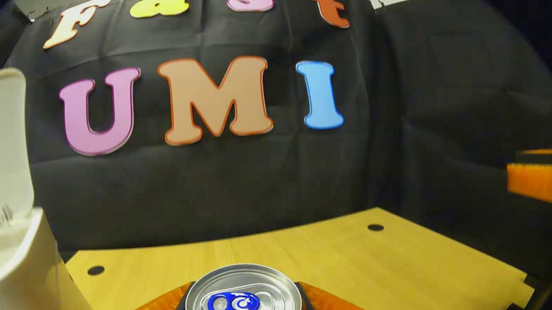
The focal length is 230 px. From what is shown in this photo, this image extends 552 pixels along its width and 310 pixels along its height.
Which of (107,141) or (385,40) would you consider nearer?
(107,141)

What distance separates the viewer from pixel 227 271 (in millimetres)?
117

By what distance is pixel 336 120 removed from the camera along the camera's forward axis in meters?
0.780

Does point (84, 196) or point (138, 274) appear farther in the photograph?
point (84, 196)

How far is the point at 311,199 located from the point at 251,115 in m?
0.395

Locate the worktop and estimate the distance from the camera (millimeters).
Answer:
(394, 266), 446 millimeters

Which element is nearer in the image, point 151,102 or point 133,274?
point 133,274

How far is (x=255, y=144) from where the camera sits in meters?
0.738

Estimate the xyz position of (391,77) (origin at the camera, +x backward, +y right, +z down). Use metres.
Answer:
(-0.804, 0.496, -0.390)

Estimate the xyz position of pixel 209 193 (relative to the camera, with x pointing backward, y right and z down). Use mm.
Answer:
(-700, -220, 142)

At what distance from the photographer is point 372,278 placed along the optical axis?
1.347 ft

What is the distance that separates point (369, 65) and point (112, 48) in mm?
992

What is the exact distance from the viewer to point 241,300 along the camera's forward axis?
97mm

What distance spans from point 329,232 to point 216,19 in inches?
38.48

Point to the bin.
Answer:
(3, 273)

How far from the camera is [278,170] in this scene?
760 mm

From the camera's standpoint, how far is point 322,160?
2.562 feet

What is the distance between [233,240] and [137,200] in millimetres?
359

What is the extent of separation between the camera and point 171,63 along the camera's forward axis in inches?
24.98
